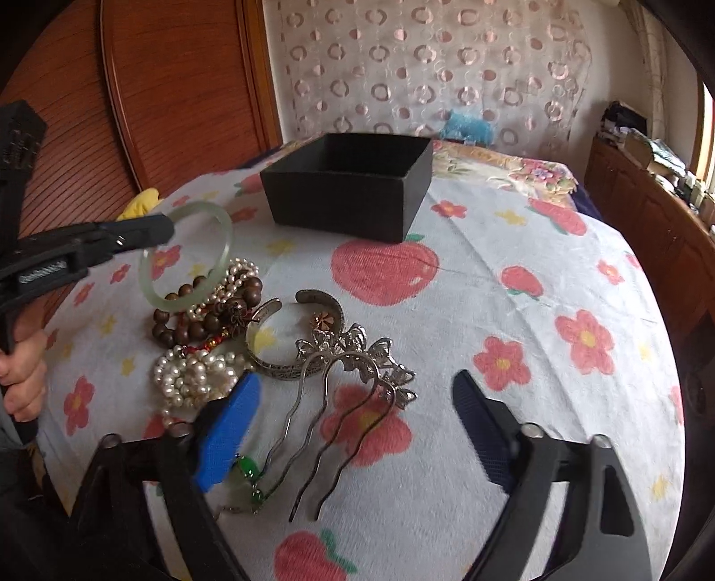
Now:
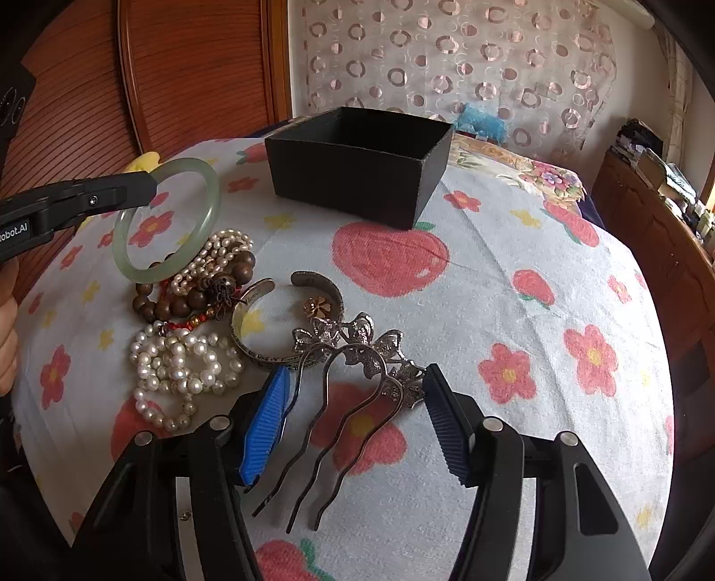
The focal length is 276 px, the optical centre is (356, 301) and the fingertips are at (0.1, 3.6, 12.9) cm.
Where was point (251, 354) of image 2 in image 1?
[265, 365]
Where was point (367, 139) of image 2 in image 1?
[352, 163]
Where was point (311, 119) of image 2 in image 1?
[300, 148]
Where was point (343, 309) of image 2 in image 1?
[344, 320]
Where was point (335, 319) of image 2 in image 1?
[335, 330]
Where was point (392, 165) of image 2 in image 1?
[376, 186]
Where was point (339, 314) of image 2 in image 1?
[340, 324]
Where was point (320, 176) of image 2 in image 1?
[313, 203]
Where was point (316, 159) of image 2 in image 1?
[308, 188]
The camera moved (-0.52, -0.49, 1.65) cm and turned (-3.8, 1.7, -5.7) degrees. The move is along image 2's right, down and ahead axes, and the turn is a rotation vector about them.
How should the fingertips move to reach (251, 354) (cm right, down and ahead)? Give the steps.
Same point in image 1: (265, 365)
Lens distortion: small
Corrected for the turn = (265, 365) rotated by (3.8, -1.7, 5.7) degrees = (252, 337)
Shift in y = 337 - 354 = -17 px
Pixels from centre = 337 - 301 = 36 px
Depth = (focal length · move down - pixels from centre · move ahead) / shift = (276 · (-0.49) - 36 · 1.65) / (-17) = (-135.24 - 59.4) / (-17) = -194.64 / (-17) = 11.4 cm
Right of the camera ≈ -4.6 cm
Down from the camera ≈ 2.3 cm
From the fingertips = (right, down, depth) - fingertips = (-4.6, 2.3, 11.4) - (0.1, 3.6, 12.9) = (-4.7, -1.3, -1.5) cm
Would the fingertips close on that exact spot? maybe
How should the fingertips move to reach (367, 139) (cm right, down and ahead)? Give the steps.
Same point in image 1: (352, 163)
Lens distortion: too large to triangulate
Depth by eye ≈ 25.9 cm
Right of the camera ≈ 1.2 cm
Down from the camera ≈ -17.4 cm
From the fingertips = (right, down, depth) - fingertips = (1.2, -17.4, 25.9) - (0.1, 3.6, 12.9) = (1.1, -21.0, 13.0) cm
Would the fingertips close on that exact spot? no
